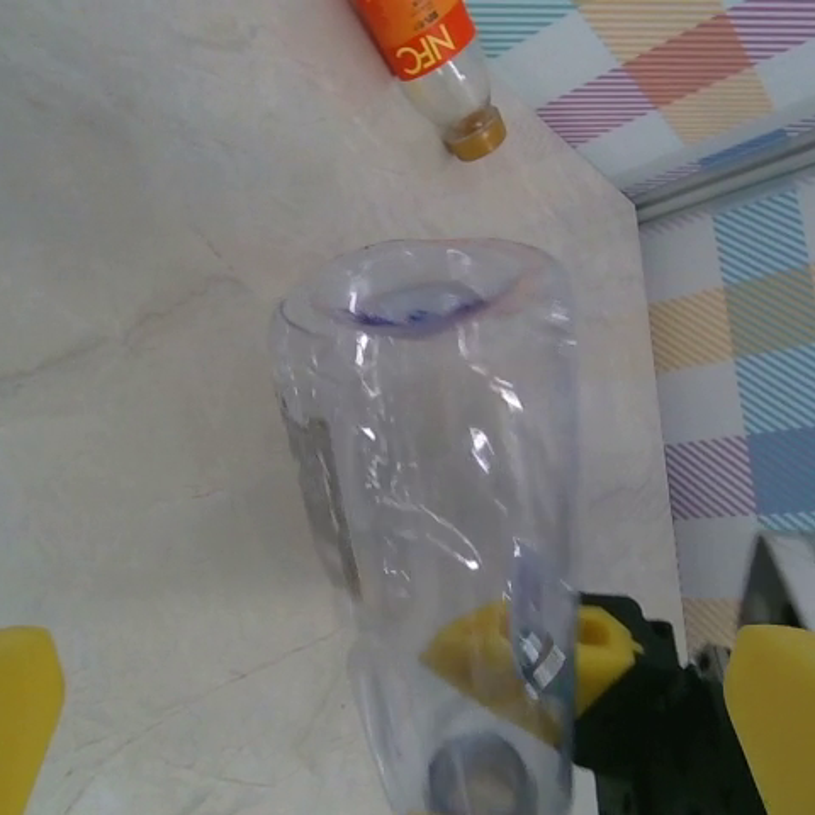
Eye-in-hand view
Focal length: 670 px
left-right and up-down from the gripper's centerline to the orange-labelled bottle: 24 mm right, 99 mm up
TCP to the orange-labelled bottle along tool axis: 401 mm
